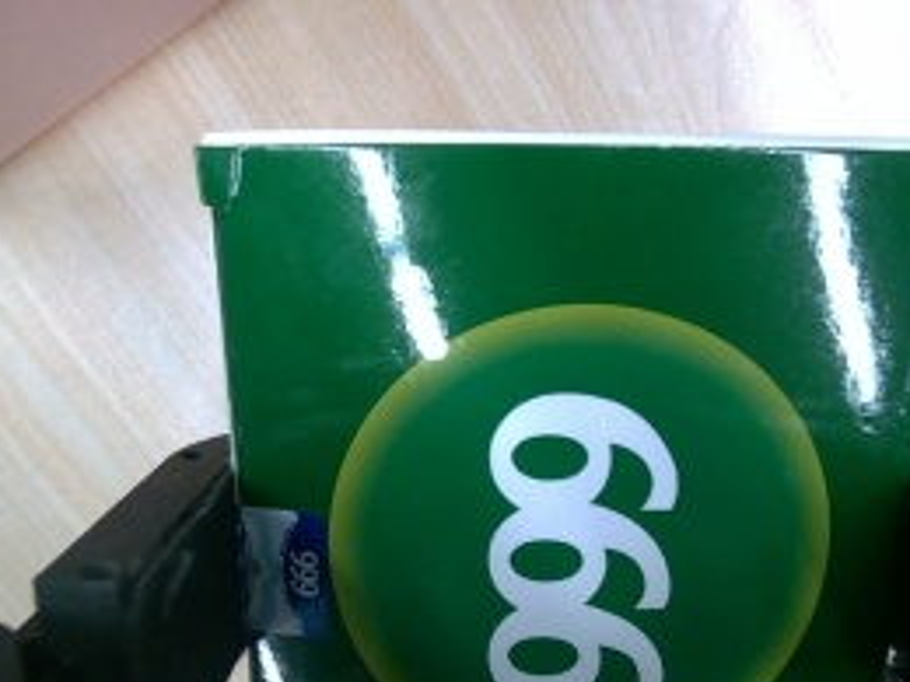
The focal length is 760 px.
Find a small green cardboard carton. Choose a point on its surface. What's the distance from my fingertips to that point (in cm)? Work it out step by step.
Where the fingertips would meet: pixel (548, 463), depth ~ 11.2 cm
Small green cardboard carton: pixel (586, 337), depth ~ 7.6 cm
Forward = object depth - fingertip depth = 7.6 - 11.2 = -3.6 cm
Right of the fingertips ~ 0.1 cm
Down from the fingertips ~ -1.5 cm
Distance = sqrt(forward**2 + right**2 + down**2) = sqrt((-3.6)**2 + 0.1**2 + (-1.5)**2) = 3.9 cm
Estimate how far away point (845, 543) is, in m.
0.081
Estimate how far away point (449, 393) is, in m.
0.078
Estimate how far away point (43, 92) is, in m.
0.156
